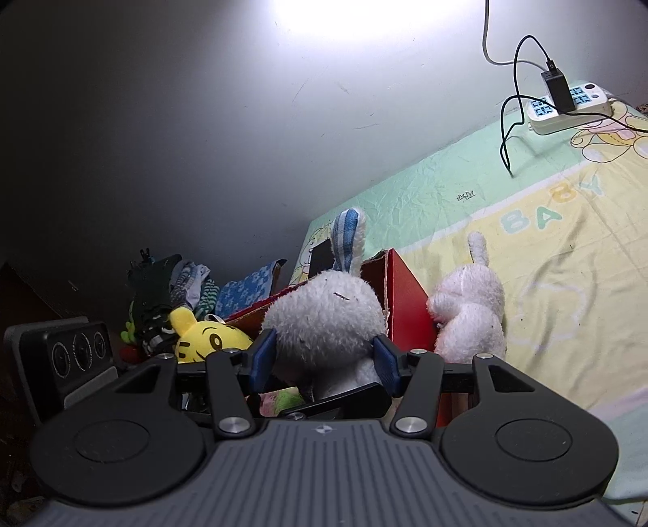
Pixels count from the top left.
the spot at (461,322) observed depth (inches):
8.5
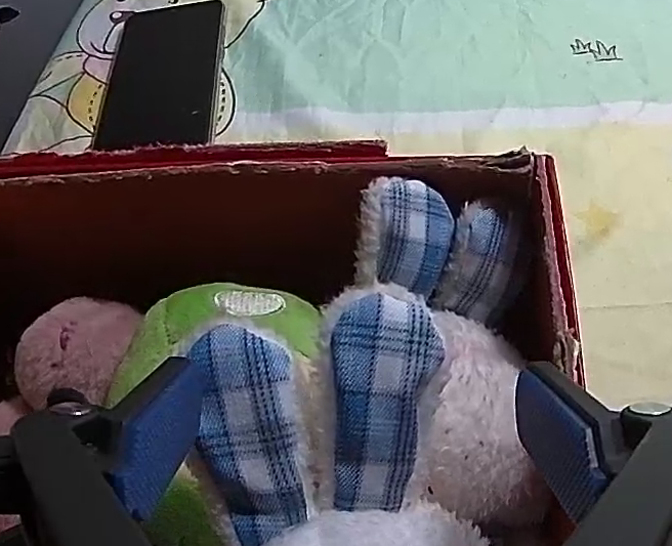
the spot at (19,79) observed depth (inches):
29.1
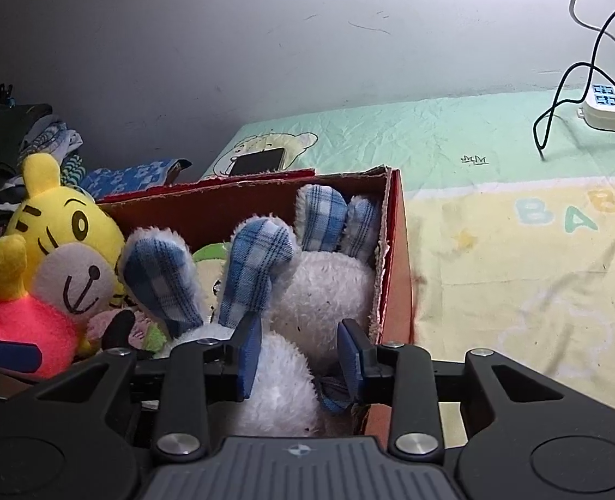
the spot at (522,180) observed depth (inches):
15.4
